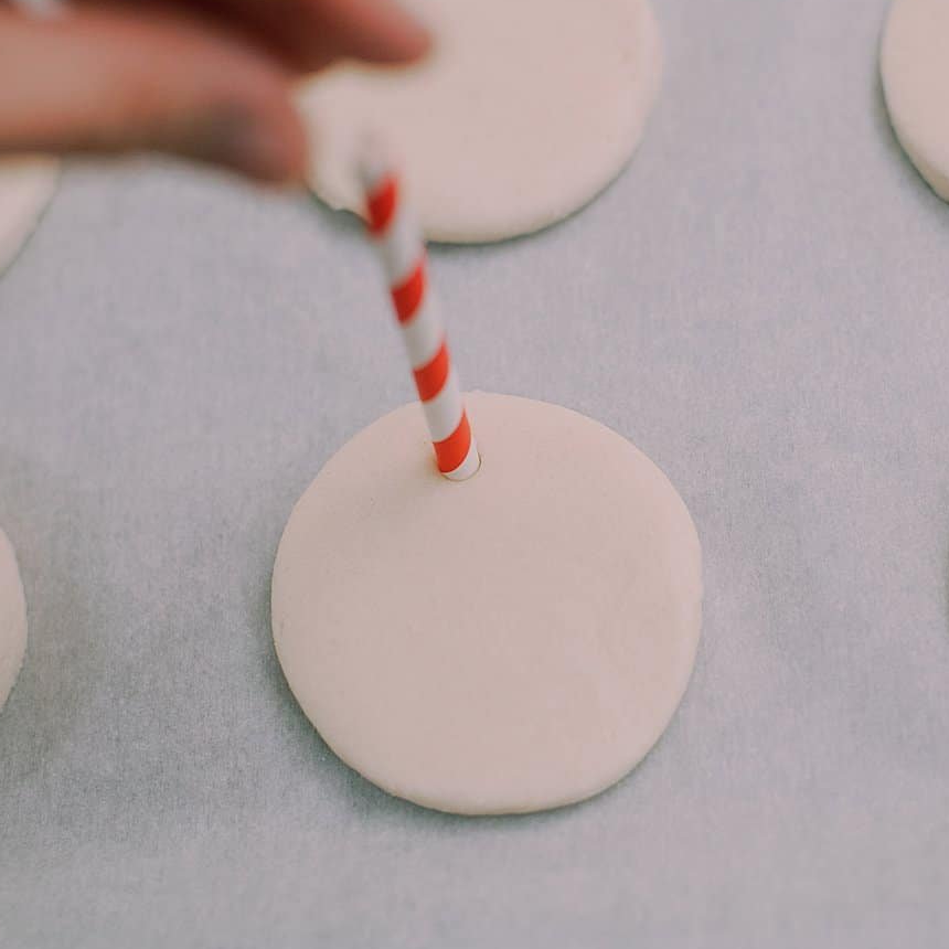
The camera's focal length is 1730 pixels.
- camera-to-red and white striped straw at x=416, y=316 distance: 228 mm
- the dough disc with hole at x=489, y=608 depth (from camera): 273 mm
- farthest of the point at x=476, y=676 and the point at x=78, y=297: The point at x=78, y=297
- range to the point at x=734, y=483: 294 mm
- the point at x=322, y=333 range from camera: 313 mm
